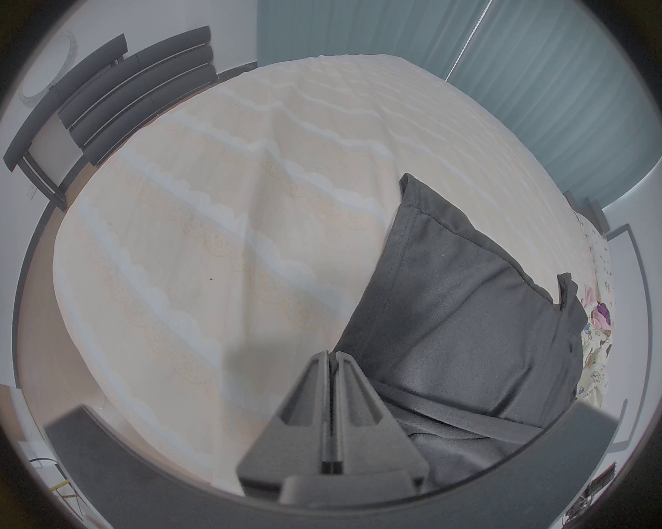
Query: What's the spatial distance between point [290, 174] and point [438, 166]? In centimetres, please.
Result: 18.6
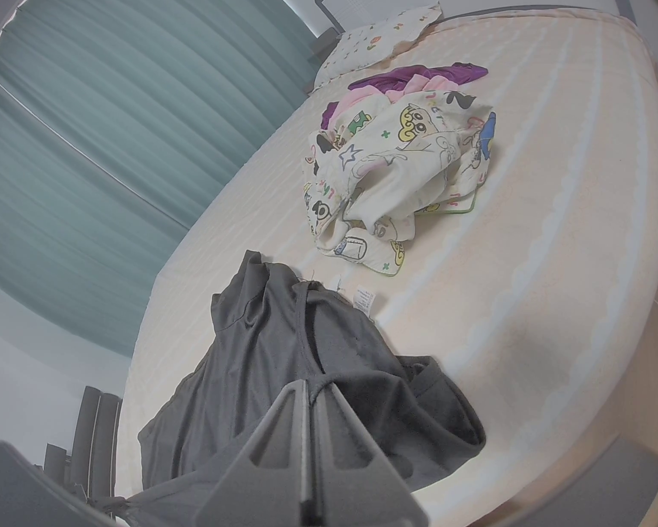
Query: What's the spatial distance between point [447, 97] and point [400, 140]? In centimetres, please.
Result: 7.3
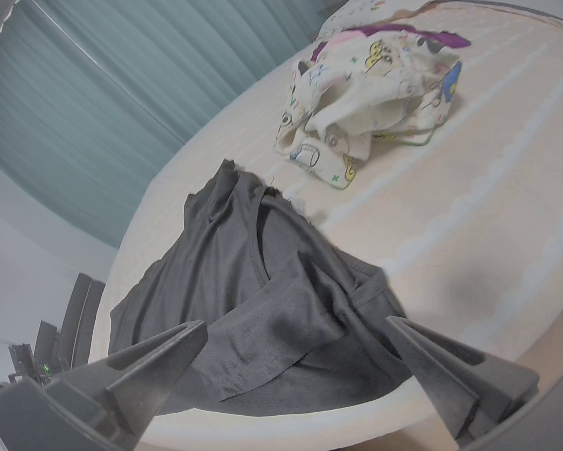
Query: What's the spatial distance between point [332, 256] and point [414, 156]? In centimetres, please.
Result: 13.8
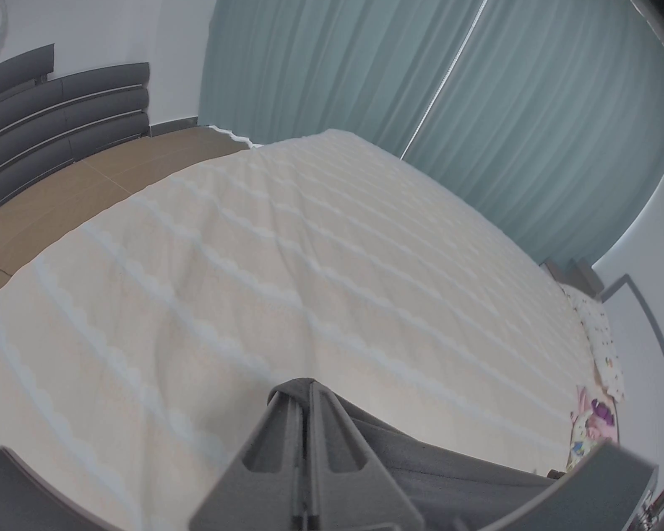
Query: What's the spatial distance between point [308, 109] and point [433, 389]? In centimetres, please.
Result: 166.7
